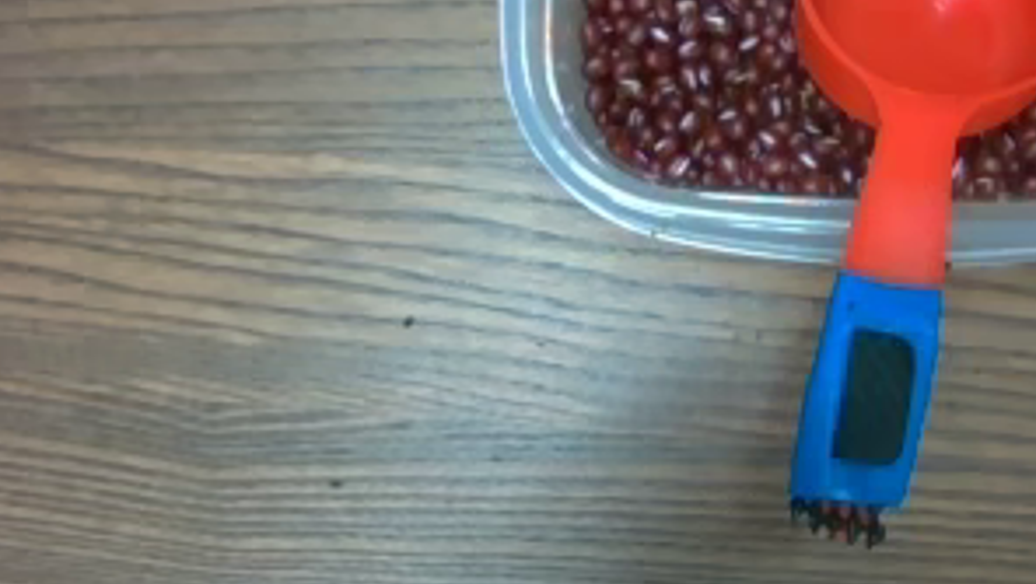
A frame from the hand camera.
(1) Tapping the blue handle on its left edge sends it which way, away from the centre or toward the centre of the image?
A) away from the centre
B) toward the centre
Solution: A
(2) If the blue handle were pushed directly away from the centre of the photo, which way would it move in the image, right or left?
A) right
B) left
Solution: A
